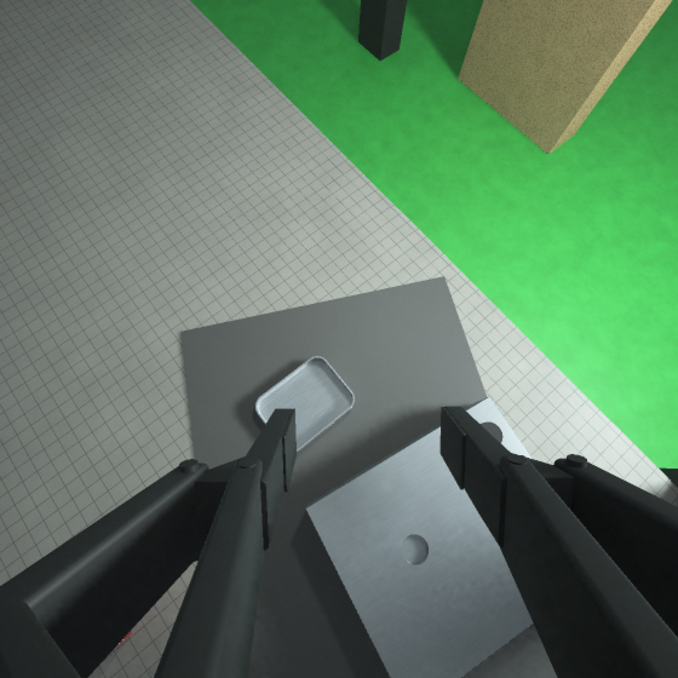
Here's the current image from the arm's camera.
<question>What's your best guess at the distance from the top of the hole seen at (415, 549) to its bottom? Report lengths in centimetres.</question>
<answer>Around 0.7cm</answer>
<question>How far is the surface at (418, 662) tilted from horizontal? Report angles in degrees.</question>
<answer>Around 0 deg</answer>
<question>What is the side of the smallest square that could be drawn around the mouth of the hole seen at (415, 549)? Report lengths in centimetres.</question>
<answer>Around 2.4cm</answer>
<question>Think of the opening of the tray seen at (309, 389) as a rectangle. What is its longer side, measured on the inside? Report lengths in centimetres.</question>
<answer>Around 9.1cm</answer>
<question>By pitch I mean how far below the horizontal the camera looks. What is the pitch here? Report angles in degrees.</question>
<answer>Around 72 deg</answer>
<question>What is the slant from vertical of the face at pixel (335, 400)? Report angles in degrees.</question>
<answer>Around 90 deg</answer>
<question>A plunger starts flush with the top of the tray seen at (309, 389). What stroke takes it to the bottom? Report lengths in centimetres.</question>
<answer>Around 1.4cm</answer>
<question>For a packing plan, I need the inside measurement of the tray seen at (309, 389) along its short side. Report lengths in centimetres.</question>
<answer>Around 6.8cm</answer>
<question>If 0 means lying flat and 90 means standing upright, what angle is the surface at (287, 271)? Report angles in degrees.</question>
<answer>Around 0 deg</answer>
